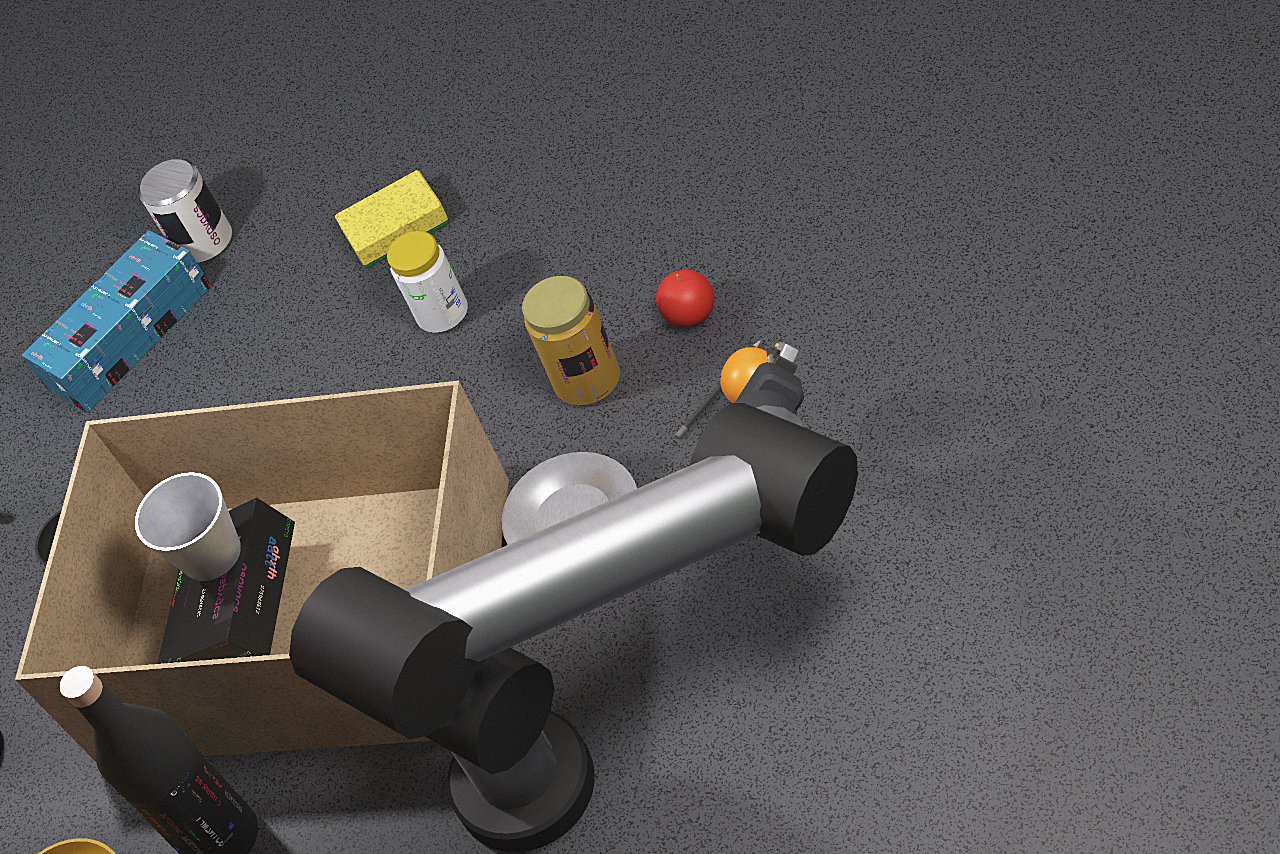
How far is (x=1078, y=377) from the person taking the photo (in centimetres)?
196.0

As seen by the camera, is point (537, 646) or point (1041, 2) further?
point (1041, 2)

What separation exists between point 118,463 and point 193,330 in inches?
11.19

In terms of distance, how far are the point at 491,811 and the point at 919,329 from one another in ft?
2.196

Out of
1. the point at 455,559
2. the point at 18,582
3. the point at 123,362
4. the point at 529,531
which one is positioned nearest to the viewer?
the point at 455,559

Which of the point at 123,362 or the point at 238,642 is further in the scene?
the point at 123,362

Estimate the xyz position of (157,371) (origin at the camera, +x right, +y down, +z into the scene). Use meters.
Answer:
(-0.556, -0.064, 2.273)

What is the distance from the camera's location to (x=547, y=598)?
5.207ft

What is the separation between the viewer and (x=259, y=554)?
1970mm

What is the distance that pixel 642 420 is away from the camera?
2.059 meters

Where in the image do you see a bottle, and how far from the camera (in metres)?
(162, 772), 1.719 metres

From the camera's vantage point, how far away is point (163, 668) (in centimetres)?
180.0

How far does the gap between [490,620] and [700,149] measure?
0.875m

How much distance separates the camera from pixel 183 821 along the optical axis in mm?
1775

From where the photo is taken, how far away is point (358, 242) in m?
2.270

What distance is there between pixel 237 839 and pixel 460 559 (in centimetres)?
33.2

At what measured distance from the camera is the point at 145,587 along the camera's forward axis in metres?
2.081

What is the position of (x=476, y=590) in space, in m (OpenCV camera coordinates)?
(-0.130, 0.130, 1.569)
